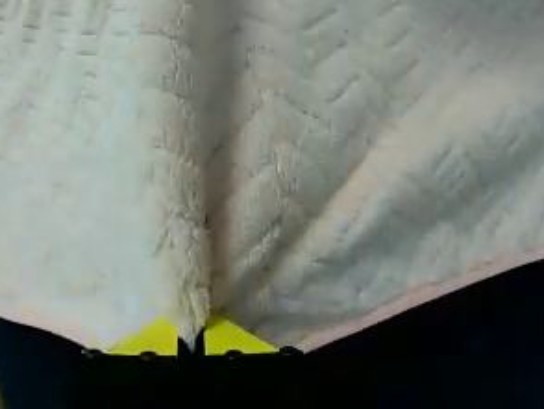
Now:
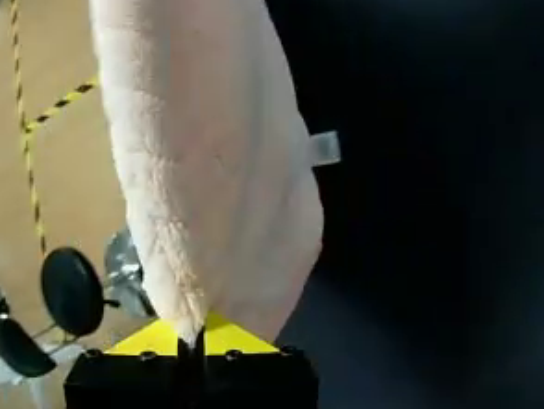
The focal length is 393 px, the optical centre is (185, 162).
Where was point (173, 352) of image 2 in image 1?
on the gripper
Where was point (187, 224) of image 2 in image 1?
moved
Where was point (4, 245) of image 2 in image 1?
out of view
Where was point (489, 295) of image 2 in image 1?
[378, 388]
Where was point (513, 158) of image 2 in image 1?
hidden
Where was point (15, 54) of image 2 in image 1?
out of view
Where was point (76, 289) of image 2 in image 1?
out of view
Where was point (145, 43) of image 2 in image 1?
moved
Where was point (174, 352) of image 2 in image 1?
on the gripper
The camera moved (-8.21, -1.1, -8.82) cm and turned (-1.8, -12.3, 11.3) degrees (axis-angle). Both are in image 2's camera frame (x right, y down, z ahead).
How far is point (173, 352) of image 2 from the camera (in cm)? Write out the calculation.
Same point in image 1: it moves with the camera, so can't triangulate
Depth by eye ≈ 9.2 cm
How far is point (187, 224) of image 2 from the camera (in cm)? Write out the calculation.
Same point in image 1: it moved, so can't triangulate
Depth by eye ≈ 11.1 cm
